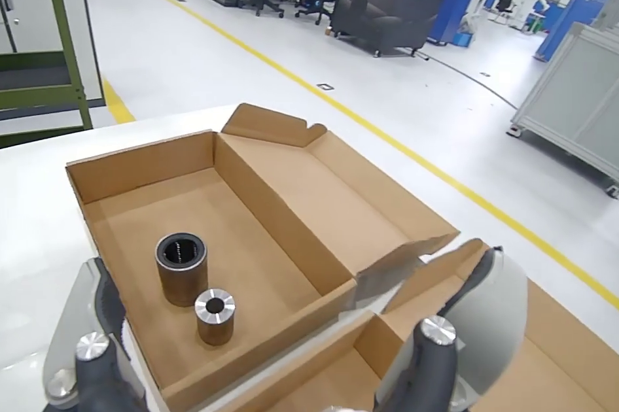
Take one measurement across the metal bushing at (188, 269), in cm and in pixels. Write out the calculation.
Actual span ≈ 4.6 cm
Opposite edges: (158, 270), (206, 269)
Apparent span = sqrt((206 - 158)^2 + (270 - 269)^2) = 48 px
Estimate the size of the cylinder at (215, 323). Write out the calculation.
Actual span ≈ 5.9 cm
Opposite edges: (215, 288), (215, 345)
Apparent span = 345 - 288 = 57 px
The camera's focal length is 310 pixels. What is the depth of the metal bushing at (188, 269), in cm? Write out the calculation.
Depth = focal length * actual span / apparent span = 310 * 4.6 / 48 = 29.7 cm
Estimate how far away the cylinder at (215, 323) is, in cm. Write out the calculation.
Depth = focal length * actual span / apparent span = 310 * 5.9 / 57 = 32.1 cm
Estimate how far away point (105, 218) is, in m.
0.415
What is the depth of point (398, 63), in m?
2.880
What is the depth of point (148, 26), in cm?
266.1
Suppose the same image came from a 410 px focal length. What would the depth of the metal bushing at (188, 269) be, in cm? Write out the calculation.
Depth = focal length * actual span / apparent span = 410 * 4.6 / 48 = 39.3 cm
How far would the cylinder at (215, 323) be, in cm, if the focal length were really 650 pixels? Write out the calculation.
Depth = focal length * actual span / apparent span = 650 * 5.9 / 57 = 67.3 cm
